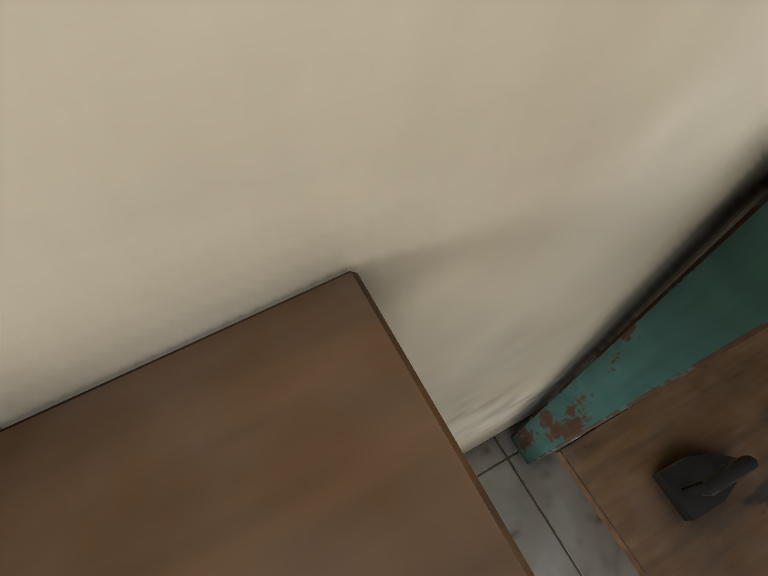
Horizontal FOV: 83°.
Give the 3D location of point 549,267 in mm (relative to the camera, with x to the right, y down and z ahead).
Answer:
(92, -11, 240)

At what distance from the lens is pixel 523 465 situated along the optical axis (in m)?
0.90

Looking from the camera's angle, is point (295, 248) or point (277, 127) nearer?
point (277, 127)

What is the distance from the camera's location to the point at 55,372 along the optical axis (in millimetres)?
115

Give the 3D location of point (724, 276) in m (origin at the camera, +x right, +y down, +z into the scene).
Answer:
(0.252, -0.009, 0.320)

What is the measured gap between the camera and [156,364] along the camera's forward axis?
0.419ft

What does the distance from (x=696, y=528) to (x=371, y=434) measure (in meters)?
0.80

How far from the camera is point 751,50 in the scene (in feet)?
0.52

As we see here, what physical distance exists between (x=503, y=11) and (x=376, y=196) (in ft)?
0.17

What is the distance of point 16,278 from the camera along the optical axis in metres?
0.09

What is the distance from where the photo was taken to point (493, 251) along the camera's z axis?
188mm

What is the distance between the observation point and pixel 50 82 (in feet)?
0.21

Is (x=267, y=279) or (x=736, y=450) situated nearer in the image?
(x=267, y=279)

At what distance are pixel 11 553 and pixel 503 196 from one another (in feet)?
0.56

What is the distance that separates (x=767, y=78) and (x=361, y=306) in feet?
0.65

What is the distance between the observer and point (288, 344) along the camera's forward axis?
12.9 cm

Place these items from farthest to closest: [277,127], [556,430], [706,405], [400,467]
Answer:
[706,405], [556,430], [400,467], [277,127]

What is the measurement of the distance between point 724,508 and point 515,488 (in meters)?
0.34

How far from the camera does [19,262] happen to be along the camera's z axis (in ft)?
0.28

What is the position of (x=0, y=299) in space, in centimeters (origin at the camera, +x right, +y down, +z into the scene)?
(-7.9, 0.2, 9.0)

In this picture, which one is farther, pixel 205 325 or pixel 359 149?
pixel 205 325

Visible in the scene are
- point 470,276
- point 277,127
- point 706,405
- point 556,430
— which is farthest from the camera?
point 706,405

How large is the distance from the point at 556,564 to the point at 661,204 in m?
0.82
